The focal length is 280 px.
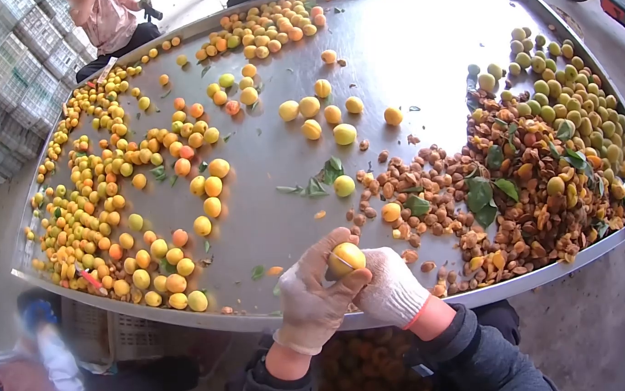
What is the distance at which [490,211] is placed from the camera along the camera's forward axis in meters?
0.430

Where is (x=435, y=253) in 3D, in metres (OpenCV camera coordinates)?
(0.209, 0.101, 0.440)

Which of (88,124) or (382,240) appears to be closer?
(382,240)

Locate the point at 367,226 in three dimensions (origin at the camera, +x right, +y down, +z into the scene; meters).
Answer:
(0.097, 0.056, 0.488)

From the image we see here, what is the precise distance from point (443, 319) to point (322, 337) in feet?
0.452

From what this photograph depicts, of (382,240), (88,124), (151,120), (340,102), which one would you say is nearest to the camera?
(382,240)

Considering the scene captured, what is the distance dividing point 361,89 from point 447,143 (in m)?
0.238

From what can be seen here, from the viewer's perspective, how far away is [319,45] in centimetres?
70.8

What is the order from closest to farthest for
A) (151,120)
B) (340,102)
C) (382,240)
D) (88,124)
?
(382,240), (340,102), (151,120), (88,124)

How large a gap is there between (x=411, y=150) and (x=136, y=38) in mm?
1582

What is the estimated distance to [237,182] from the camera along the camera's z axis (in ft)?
1.887

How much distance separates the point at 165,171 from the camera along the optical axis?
2.095ft

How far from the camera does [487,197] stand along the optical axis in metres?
0.438

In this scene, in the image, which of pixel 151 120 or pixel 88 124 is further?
pixel 88 124

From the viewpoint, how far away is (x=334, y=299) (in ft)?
0.872

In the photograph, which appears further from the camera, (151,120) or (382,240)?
(151,120)

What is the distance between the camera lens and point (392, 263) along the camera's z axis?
310mm

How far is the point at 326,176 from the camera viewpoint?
0.528m

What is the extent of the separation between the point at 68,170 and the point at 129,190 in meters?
0.394

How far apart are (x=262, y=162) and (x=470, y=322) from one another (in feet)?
1.591

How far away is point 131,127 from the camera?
748 mm

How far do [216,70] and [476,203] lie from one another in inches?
30.63

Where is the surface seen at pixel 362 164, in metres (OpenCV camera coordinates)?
(0.097, -0.059, 0.535)
